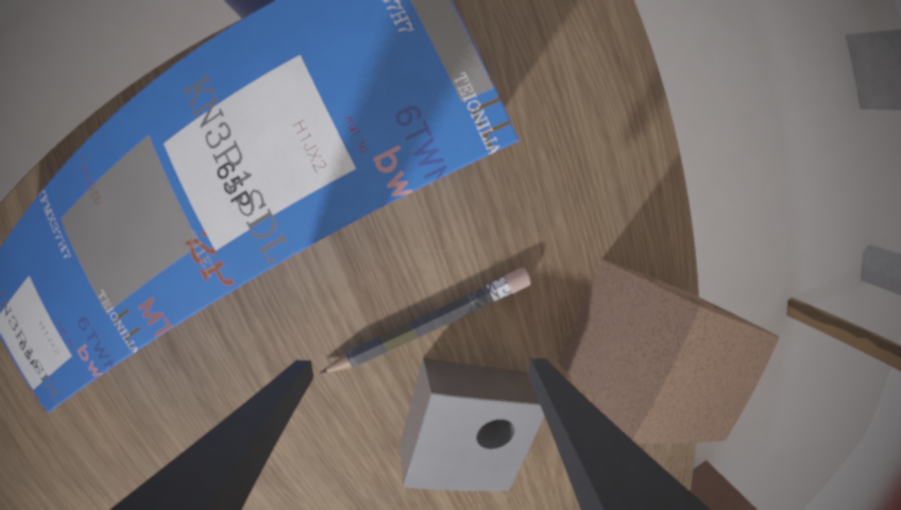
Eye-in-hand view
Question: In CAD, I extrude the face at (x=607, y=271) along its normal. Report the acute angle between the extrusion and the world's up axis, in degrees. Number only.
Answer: 90

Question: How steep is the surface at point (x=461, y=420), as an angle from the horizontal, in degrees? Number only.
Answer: 0

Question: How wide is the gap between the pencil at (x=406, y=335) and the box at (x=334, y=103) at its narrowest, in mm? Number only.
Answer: 57

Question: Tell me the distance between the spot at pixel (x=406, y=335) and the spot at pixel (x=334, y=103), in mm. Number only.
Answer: 109

